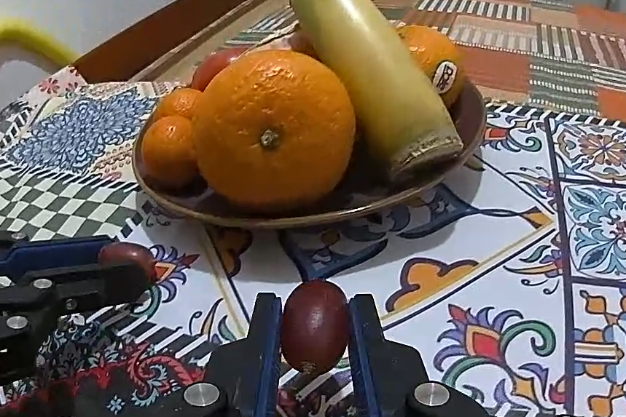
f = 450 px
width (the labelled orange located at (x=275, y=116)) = 6 cm.
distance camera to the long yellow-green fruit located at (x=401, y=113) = 17 cm.
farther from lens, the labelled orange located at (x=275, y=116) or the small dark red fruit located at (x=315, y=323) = The labelled orange.
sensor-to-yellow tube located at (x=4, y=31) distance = 107 cm.
